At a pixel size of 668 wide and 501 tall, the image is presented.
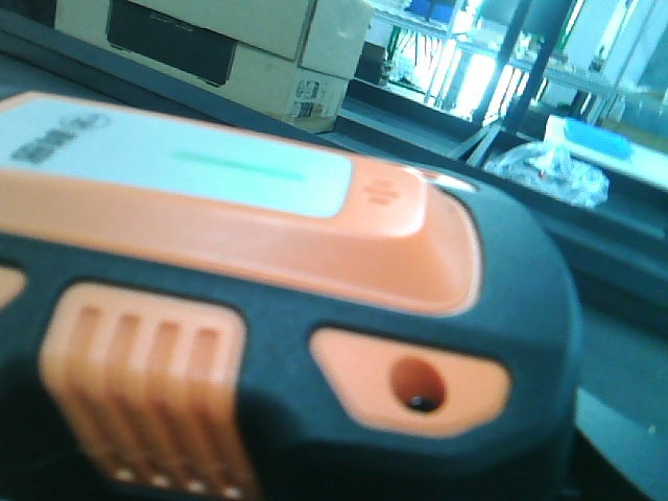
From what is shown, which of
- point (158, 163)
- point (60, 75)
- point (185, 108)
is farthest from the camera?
point (60, 75)

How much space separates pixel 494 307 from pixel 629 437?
0.114 ft

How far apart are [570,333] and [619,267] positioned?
712 mm

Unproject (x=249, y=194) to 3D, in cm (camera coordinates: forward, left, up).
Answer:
(7.0, 1.1, 0.5)

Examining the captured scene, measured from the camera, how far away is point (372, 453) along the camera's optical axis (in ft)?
0.17

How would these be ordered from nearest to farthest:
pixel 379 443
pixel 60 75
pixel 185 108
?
pixel 379 443
pixel 185 108
pixel 60 75

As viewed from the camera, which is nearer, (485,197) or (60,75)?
(485,197)

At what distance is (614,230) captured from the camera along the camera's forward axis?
0.91 metres

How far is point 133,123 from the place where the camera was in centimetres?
8.5

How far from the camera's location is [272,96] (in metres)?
0.82

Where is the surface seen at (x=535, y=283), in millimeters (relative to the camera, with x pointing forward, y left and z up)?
(65, -25, -6)

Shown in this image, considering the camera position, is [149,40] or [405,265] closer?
[405,265]

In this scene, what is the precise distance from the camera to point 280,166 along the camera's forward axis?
0.264ft

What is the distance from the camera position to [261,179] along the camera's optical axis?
75mm

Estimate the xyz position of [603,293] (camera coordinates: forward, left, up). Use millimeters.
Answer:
(699, -365, -80)

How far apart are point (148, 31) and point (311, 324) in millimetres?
922

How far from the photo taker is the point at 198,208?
0.07 metres

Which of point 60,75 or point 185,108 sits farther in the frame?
point 60,75

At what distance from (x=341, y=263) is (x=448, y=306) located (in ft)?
0.04

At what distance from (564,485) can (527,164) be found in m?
1.44

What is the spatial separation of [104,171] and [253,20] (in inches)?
31.09

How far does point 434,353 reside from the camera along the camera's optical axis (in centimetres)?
5.7

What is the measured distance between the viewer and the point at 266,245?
0.06m
